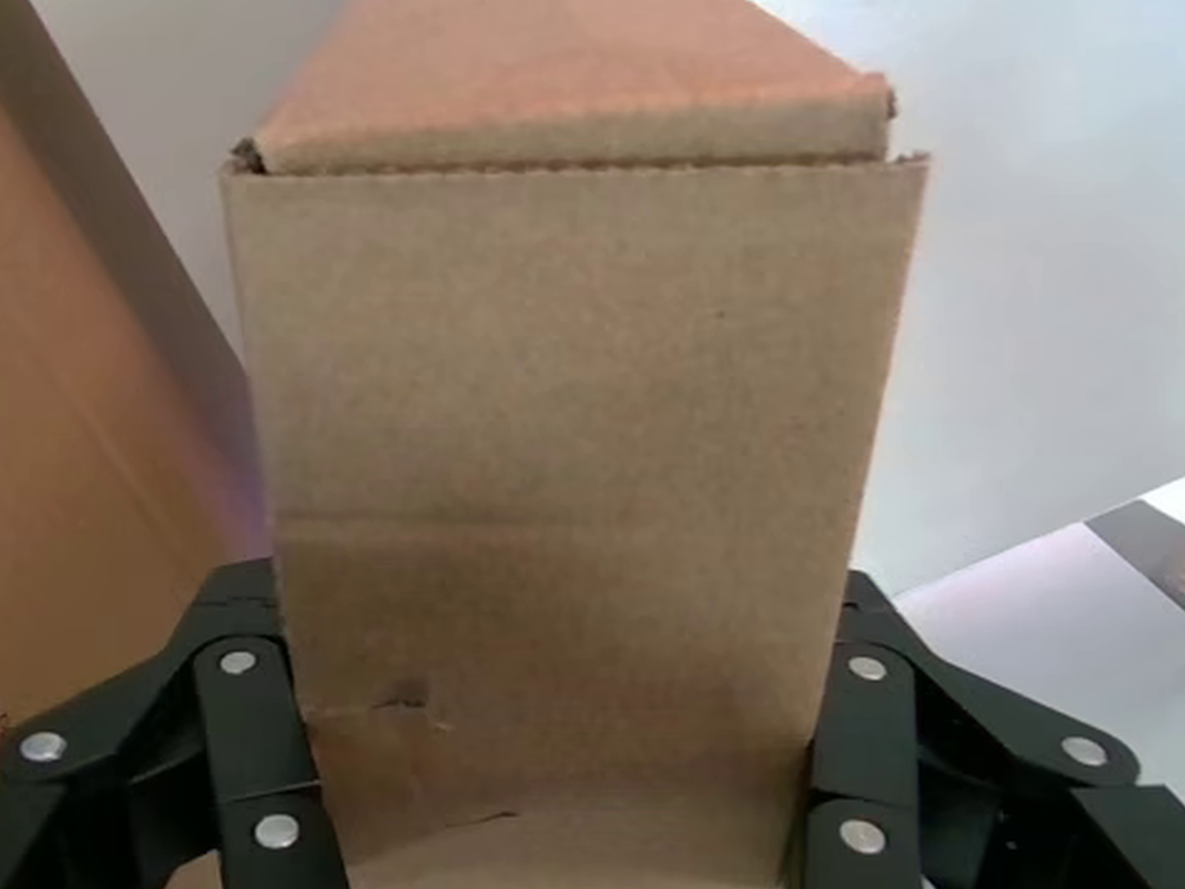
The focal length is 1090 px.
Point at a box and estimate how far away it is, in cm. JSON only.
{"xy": [571, 197], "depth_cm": 8.1}
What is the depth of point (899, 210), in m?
0.081
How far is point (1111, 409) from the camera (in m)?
0.388
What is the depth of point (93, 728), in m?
0.115
